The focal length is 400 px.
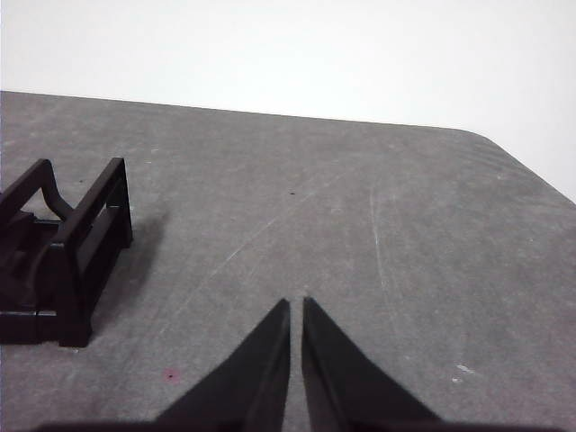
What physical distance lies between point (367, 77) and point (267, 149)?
25.1 centimetres

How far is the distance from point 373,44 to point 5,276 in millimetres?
611

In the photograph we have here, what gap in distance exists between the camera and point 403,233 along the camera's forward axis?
41.9cm

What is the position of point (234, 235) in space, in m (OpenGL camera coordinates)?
(-0.057, -0.019, -0.380)

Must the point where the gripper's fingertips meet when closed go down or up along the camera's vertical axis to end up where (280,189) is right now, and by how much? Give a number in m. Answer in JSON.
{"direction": "up", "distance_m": 0.059}

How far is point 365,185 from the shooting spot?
50.6 cm

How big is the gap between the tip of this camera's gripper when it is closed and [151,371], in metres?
0.17

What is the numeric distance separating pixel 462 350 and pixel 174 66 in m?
0.60

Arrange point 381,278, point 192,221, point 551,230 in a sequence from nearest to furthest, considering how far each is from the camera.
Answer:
point 381,278, point 192,221, point 551,230

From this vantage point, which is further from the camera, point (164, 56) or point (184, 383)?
point (164, 56)

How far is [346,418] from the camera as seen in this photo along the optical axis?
0.07 meters

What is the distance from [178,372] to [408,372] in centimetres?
14.7

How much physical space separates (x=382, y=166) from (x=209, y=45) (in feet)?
1.12

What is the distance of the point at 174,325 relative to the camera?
0.914 feet

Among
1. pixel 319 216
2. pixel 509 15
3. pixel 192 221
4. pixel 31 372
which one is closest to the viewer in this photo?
pixel 31 372

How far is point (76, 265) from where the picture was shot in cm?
23.4

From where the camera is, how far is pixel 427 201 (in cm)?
48.9

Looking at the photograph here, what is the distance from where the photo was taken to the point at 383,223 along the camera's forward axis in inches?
16.97

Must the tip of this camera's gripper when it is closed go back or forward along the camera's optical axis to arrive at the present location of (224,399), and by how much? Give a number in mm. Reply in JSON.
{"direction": "back", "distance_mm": 51}

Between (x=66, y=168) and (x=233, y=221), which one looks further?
(x=66, y=168)

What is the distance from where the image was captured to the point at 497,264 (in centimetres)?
39.1

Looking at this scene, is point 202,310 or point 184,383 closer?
point 184,383

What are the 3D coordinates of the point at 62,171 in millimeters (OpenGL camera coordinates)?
(-255, 48, -447)

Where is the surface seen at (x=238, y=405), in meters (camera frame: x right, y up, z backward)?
(-0.010, -0.033, -0.070)

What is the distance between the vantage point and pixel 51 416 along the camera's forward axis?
0.21m

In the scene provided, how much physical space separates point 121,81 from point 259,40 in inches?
9.37

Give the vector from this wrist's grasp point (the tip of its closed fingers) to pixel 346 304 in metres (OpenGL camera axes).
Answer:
(0.039, -0.041, -0.193)
